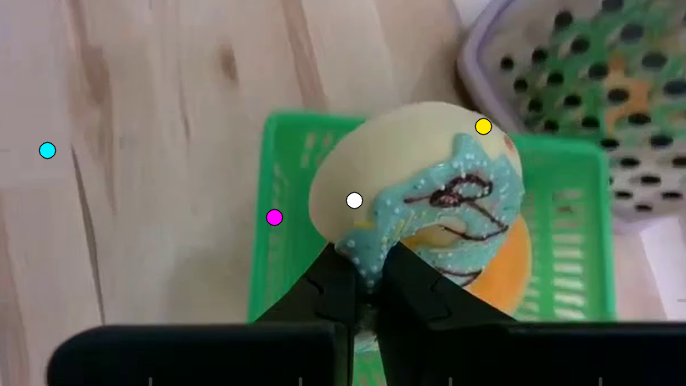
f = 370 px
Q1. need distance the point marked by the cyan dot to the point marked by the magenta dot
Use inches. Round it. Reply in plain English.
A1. 5 inches or so.

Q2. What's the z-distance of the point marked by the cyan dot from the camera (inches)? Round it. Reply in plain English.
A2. 7 inches or so.

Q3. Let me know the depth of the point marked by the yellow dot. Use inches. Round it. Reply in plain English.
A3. Maybe 4 inches.

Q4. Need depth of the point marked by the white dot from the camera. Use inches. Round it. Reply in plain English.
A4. Its depth is about 3 inches.

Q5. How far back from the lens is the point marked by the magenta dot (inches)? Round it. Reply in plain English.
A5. Looks like 6 inches.

